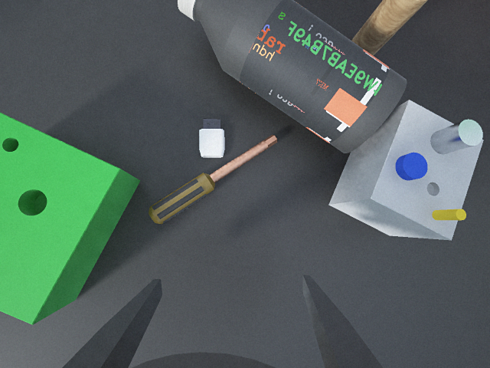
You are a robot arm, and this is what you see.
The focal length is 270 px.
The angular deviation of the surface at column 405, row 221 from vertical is 0 degrees.
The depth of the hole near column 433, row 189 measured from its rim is 4 millimetres.
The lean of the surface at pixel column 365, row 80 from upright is 83 degrees.
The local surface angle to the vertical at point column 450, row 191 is 90 degrees.
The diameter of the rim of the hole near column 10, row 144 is 9 millimetres.
